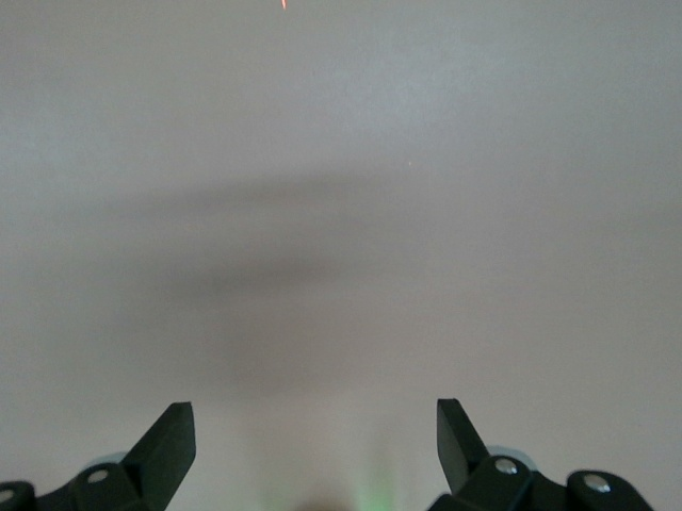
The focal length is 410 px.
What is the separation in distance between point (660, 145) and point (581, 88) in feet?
0.408

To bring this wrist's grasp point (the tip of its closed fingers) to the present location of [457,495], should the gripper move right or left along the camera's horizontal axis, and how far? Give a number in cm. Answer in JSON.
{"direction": "right", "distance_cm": 3.7}

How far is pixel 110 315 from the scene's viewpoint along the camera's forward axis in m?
0.566

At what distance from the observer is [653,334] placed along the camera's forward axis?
57.2cm

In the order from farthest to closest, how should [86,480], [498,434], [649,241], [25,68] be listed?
[498,434]
[649,241]
[25,68]
[86,480]

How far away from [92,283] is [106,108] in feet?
0.756

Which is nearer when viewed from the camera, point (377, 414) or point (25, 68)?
point (25, 68)

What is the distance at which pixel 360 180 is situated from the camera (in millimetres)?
510

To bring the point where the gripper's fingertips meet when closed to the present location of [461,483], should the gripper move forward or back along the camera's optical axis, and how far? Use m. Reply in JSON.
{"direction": "back", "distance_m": 0.044}

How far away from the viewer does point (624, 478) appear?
0.647 meters

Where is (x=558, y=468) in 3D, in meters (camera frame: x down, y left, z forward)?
(0.334, -0.339, 0.642)

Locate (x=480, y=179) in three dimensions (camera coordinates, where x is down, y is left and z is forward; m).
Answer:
(-0.096, -0.169, 0.509)

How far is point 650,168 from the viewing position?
504 millimetres

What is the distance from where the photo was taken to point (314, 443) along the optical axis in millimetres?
629

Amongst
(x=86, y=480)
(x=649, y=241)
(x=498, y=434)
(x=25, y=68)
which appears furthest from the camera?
(x=498, y=434)

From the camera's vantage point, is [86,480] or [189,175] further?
[189,175]

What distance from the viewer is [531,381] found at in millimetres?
595

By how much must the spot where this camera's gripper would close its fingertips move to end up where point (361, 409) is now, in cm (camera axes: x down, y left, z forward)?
(16.6, -3.8, 44.6)

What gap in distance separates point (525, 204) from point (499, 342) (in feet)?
0.638

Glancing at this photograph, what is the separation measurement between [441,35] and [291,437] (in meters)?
0.581

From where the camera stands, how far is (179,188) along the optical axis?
514 mm

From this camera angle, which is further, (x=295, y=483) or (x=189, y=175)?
(x=295, y=483)

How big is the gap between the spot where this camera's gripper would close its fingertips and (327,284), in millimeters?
389

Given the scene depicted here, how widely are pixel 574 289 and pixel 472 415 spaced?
236 mm

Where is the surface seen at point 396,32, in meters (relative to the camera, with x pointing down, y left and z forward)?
(-0.253, -0.060, 0.461)

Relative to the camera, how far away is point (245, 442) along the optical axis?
628 millimetres

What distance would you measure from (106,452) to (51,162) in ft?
1.455
